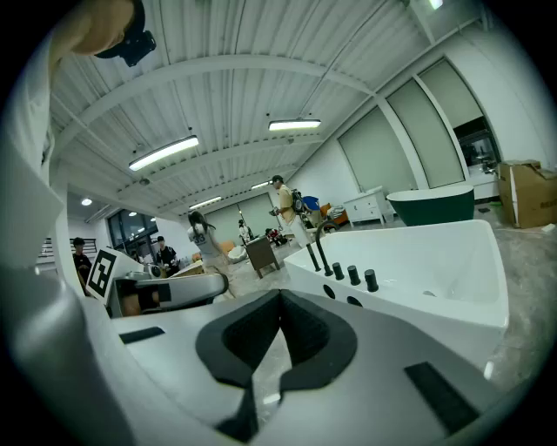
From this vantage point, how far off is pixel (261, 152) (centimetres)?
341.8 cm
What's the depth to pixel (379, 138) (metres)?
2.316 m
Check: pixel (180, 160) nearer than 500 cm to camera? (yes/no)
yes
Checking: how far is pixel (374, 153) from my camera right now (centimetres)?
262.5 cm
